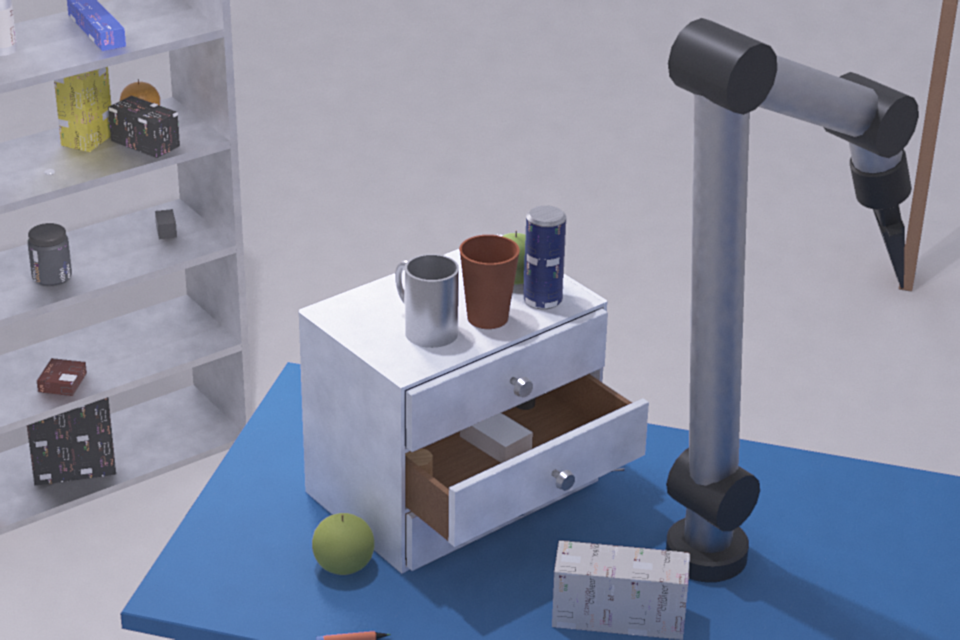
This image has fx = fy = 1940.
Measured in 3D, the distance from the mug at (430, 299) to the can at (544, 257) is 0.2 metres.
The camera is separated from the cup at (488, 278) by 2.5 metres.
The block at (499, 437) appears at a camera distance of 2.6 metres.
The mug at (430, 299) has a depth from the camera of 2.5 metres.
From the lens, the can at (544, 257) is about 2.5 metres away.
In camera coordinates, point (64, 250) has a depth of 3.7 metres.
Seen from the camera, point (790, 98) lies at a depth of 2.3 metres.
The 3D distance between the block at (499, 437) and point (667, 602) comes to 0.3 metres.
